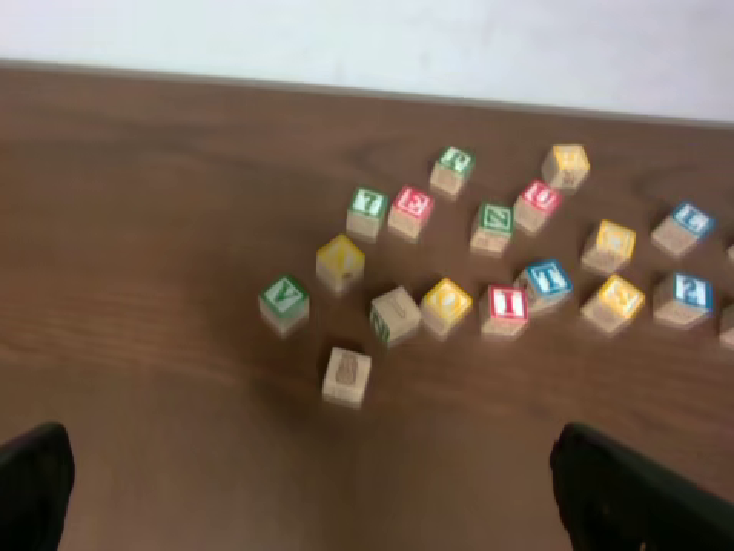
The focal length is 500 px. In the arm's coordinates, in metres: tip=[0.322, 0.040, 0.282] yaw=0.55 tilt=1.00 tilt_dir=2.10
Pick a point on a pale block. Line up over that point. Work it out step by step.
Pale block: at (350, 366)
Where the gripper would land: (293, 538)
Error right in the image ~ 0.040 m
Error up in the image ~ 0.114 m
Image right, in the arm's axes = (cos(yaw), sin(yaw)) = (cos(0.55), sin(0.55)) = (0.853, 0.523)
Image up, in the arm's axes = (-sin(yaw), cos(yaw)) = (-0.523, 0.853)
Move = error right * image right + error up * image up = 0.040 * (0.853, 0.523) + 0.114 * (-0.523, 0.853) = (-0.026, 0.118) m
Target = tip + move = (0.322, 0.040) + (-0.026, 0.118) = (0.296, 0.158) m
Distance to move = sqrt((-0.026)**2 + 0.118**2) = 0.121 m
Lined up before moving (within 0.02 m)? 0.121 >= 0.02, so no
